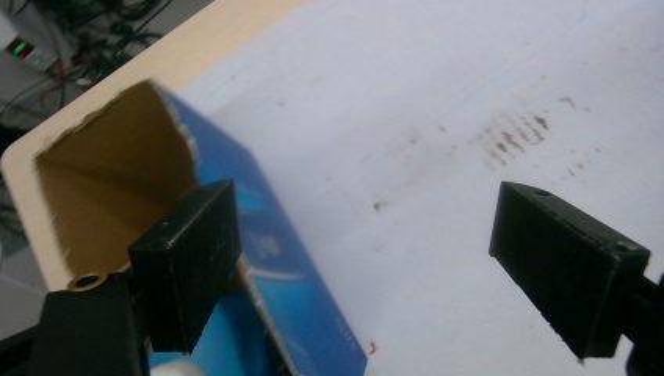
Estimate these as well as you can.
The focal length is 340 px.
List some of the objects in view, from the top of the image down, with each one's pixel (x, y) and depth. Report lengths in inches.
- black cable: [47, 27], 54.1 in
- black cable: [122, 44], 53.6 in
- blue cardboard box: [115, 174], 10.9 in

